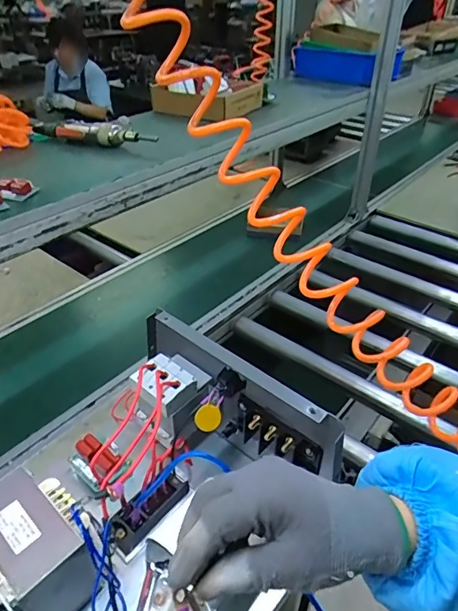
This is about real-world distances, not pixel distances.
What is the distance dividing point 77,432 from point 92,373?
29.6 cm

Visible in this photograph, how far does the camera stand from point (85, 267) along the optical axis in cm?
157.3

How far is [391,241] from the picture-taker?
1333 mm

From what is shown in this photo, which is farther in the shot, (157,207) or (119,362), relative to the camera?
(157,207)

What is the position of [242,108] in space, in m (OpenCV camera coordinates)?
(0.031, -0.451, 1.014)

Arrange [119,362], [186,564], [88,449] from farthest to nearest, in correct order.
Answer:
1. [119,362]
2. [88,449]
3. [186,564]

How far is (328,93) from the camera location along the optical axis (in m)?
1.309

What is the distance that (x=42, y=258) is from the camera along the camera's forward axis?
1249mm

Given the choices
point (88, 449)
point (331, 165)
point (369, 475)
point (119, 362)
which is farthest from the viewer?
point (331, 165)

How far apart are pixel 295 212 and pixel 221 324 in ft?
2.070

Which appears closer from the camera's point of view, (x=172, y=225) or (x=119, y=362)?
(x=119, y=362)

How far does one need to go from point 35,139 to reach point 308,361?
72.5 cm

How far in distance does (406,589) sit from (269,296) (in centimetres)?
90.2

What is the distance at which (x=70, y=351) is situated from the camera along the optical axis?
3.475 ft

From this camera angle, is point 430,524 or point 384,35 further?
point 384,35

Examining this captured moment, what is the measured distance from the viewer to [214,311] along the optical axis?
1.072 metres

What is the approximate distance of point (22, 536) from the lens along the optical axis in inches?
13.47

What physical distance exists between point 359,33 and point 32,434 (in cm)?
133.0

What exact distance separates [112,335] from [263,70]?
1057 millimetres

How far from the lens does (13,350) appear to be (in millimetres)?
986

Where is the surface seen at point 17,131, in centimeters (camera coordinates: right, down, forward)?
(-41.0, -33.6, 85.1)

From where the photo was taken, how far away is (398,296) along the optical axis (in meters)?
1.279

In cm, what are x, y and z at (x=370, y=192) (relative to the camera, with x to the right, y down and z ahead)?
(52.8, -42.1, 166.6)
